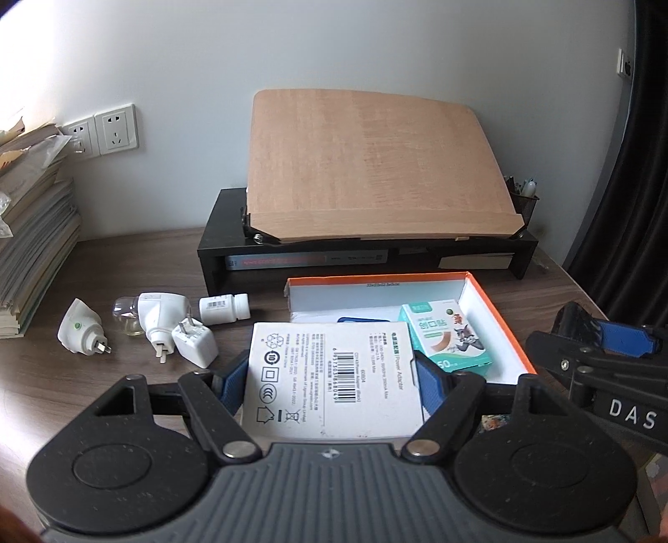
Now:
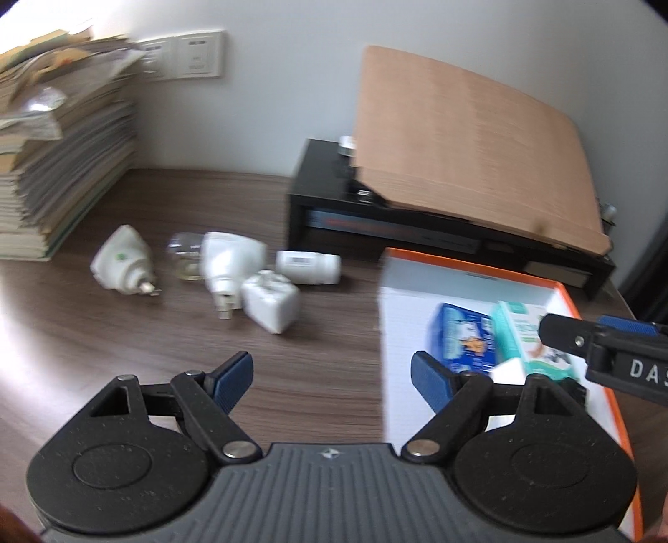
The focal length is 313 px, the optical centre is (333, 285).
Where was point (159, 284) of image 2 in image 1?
[111, 343]
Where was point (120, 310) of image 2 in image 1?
[85, 369]
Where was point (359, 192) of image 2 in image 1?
[255, 236]
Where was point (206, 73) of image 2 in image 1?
[126, 146]
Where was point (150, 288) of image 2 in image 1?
[103, 348]
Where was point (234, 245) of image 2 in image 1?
[159, 302]
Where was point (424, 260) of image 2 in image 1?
[323, 282]
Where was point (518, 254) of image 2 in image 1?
[433, 252]
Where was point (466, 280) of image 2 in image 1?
[369, 291]
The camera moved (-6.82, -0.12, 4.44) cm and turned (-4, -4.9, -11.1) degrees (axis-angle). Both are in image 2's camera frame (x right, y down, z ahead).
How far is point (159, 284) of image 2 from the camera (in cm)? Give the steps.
In image 1: (111, 343)
Lens distortion: too large to triangulate
Depth ≈ 28.1 cm
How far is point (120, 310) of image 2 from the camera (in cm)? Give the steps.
In image 1: (85, 369)
Lens distortion: too large to triangulate
Depth ≈ 24.8 cm
